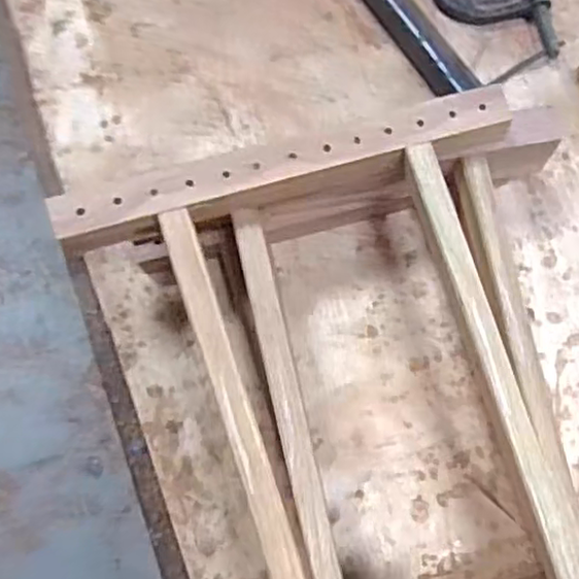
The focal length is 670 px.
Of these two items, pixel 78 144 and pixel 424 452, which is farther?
pixel 78 144

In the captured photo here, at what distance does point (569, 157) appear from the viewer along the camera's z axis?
61.1 centimetres

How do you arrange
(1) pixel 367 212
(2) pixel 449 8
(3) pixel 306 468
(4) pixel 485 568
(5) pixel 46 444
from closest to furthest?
(3) pixel 306 468 → (4) pixel 485 568 → (1) pixel 367 212 → (2) pixel 449 8 → (5) pixel 46 444

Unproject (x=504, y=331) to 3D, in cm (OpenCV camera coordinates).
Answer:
(16.0, 3.1, 48.0)

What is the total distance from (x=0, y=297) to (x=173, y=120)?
84.9 centimetres

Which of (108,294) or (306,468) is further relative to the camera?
(108,294)

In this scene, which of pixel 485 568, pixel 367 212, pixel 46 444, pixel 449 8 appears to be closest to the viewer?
pixel 485 568

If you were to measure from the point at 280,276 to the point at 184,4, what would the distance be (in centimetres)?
26.8

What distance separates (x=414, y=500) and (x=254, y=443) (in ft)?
0.56

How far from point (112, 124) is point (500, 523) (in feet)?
1.56

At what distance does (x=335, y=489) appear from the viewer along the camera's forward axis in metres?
0.53

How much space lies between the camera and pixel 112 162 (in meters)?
0.63

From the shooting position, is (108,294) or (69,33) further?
(69,33)

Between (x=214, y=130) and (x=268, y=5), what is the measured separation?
5.24 inches

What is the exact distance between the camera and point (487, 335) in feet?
1.48

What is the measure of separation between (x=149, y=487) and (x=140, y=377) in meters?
0.09

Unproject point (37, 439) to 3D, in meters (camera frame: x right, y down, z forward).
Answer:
(-0.443, 0.279, 1.286)

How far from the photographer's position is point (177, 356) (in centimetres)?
57.7

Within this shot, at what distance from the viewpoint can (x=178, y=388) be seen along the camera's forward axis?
0.57 meters

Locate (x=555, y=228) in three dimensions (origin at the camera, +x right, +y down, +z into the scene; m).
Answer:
(0.244, -0.056, 0.594)

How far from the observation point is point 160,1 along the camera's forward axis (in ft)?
2.23

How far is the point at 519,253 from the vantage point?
23.06 inches

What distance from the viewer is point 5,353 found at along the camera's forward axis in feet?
4.34
